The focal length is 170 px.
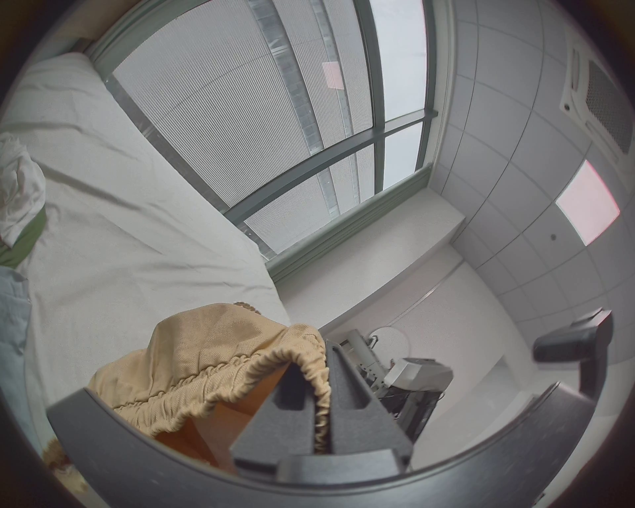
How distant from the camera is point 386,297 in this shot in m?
2.569

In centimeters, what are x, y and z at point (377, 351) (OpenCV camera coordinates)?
(88.1, 143.3, 224.5)

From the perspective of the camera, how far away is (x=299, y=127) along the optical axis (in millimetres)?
1130

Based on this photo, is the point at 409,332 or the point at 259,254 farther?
the point at 409,332

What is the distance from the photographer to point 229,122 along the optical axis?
2.797 ft

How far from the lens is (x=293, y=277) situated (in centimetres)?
223.2

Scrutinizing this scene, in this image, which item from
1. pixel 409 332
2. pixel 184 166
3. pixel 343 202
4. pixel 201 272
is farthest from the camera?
pixel 409 332

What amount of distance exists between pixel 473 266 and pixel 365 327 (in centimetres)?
215.1

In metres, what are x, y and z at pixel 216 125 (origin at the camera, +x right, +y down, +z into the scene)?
(-0.639, -0.812, 0.818)

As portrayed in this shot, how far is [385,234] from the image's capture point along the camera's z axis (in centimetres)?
222.6

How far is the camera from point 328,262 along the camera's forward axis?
2.227 meters

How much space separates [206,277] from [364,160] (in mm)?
1768

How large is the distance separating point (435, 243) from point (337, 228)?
135.6 centimetres

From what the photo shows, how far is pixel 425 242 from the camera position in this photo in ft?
6.722

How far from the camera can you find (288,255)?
1.899 metres

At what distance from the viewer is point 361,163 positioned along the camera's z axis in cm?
163.9

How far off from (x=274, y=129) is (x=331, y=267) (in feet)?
5.354

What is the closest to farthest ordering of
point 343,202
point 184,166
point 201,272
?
point 201,272 → point 184,166 → point 343,202

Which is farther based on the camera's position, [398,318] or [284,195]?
[398,318]

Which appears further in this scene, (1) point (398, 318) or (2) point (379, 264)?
(1) point (398, 318)

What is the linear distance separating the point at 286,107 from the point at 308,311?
2012mm

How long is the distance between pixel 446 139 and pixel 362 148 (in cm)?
127.1

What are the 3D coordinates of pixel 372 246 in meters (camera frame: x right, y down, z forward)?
(0.715, -0.106, 2.192)
